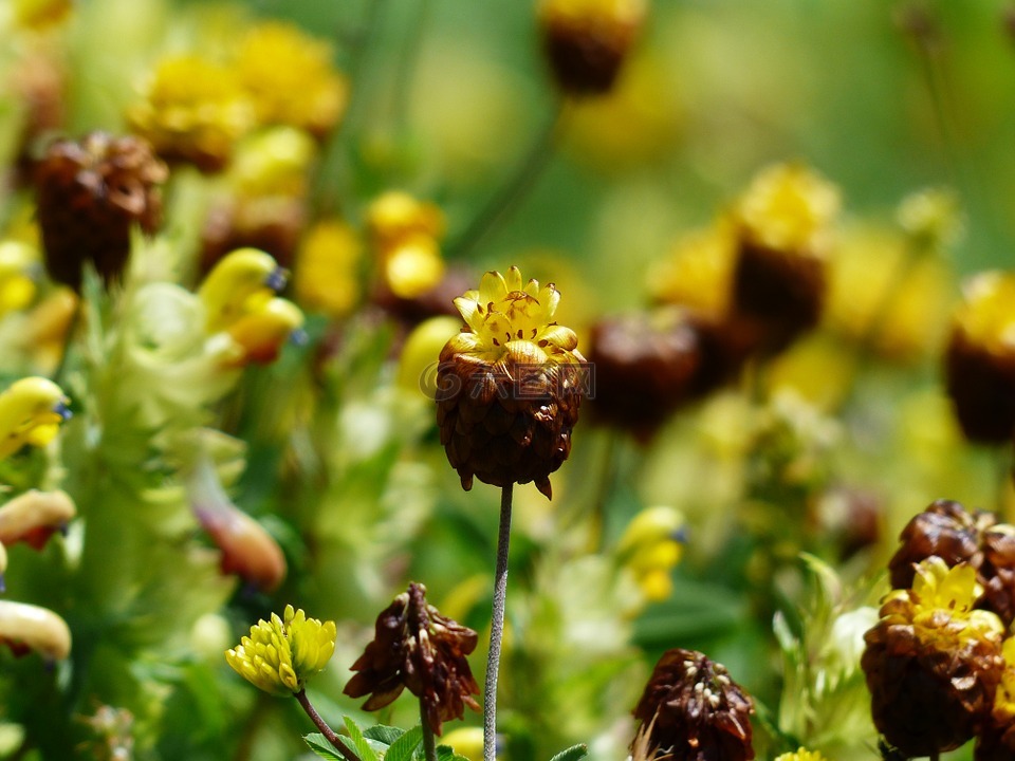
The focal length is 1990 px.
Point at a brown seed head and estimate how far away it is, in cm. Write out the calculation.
Position in the image: (96, 203)
Opposite edges: (62, 282), (126, 136)
Apparent size = √((126 - 62)² + (282 - 136)²) = 159 px
Real size ≈ 1.4 cm
Distance from the camera = focal length · real size / apparent size = 1990 · 1.4 / 159 = 17.5 cm
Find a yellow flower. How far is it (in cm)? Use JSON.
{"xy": [513, 322], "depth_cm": 14.1}
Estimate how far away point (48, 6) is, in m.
0.212
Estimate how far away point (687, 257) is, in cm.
24.1
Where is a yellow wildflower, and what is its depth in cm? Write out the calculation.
Position in the image: (194, 111)
Opposite edges: (148, 88), (240, 135)
Apparent size = √((240 - 148)² + (135 - 88)²) = 103 px
Real size ≈ 1.0 cm
Distance from the camera = focal length · real size / apparent size = 1990 · 1.0 / 103 = 19.3 cm
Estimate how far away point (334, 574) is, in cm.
18.7
